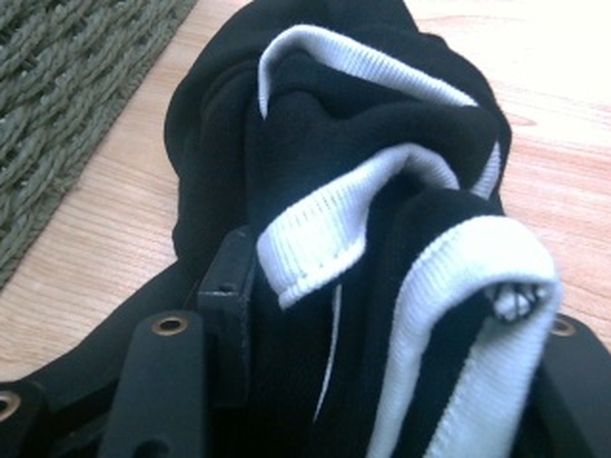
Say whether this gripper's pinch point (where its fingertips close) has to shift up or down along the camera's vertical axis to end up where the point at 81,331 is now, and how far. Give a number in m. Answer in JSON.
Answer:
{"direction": "down", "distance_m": 0.026}

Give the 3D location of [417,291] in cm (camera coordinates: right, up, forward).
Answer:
(1.6, -0.9, 5.9)

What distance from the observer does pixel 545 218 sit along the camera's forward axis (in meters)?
0.15

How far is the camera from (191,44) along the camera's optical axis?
20.0cm

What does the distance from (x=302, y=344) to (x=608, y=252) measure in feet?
0.43

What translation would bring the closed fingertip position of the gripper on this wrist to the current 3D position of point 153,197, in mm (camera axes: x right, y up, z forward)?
(-67, 21, 48)

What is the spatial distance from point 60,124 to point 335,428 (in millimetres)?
140

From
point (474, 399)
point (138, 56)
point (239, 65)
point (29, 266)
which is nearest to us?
point (474, 399)

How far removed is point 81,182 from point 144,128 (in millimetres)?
34

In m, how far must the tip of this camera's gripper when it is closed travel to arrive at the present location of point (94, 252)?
0.09

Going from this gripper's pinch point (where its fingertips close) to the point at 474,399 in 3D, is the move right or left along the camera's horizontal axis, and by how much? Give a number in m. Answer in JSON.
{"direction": "right", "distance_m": 0.016}

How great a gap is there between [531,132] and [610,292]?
71 mm

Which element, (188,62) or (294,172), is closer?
(294,172)

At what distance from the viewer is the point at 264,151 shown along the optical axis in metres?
0.09

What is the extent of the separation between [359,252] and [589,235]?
0.12 m

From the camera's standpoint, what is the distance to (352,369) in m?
0.07

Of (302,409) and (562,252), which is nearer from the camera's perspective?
(302,409)

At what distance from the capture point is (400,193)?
0.261ft

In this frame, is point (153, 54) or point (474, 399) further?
point (153, 54)

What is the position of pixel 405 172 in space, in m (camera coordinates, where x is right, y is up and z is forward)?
(0.019, 0.011, 0.079)

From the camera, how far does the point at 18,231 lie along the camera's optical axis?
0.14 meters

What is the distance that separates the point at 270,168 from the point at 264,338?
0.03m

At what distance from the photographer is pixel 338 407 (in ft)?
0.25

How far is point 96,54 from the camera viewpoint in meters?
0.16

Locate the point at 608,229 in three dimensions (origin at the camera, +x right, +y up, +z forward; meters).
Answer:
(0.112, 0.000, 0.153)

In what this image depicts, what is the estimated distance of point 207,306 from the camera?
0.07m

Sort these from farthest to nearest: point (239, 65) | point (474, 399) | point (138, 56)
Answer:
point (138, 56), point (239, 65), point (474, 399)
